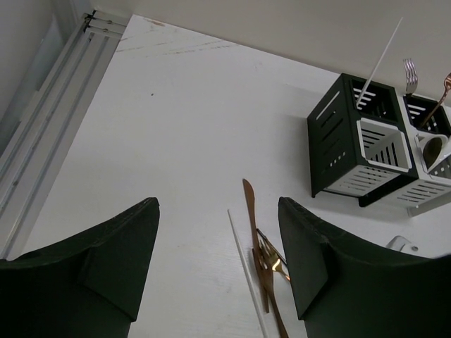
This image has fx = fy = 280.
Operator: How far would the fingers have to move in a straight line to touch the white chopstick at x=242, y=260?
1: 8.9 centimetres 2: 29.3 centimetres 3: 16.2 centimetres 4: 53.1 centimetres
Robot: 2: 29.3 centimetres
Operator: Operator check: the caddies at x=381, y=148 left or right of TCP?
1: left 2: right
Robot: 2: right
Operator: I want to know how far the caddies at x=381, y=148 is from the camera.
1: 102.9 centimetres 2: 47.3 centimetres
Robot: 2: 47.3 centimetres
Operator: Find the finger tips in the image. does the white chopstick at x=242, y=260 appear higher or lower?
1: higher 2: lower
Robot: 2: lower
